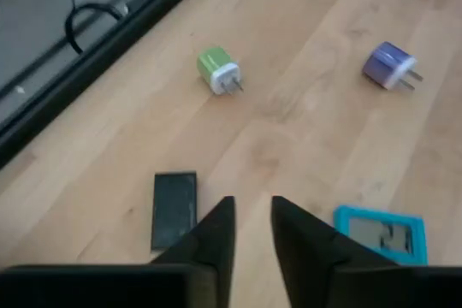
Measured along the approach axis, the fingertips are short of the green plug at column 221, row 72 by sixteen centimetres.
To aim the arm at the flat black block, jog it five centimetres left and six centimetres down.
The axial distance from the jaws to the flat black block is nine centimetres.
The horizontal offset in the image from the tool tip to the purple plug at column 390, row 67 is fourteen centimetres right.
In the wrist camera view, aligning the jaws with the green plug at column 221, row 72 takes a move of one centimetre left and four centimetres up.
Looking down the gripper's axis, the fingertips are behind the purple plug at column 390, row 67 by seventeen centimetres.
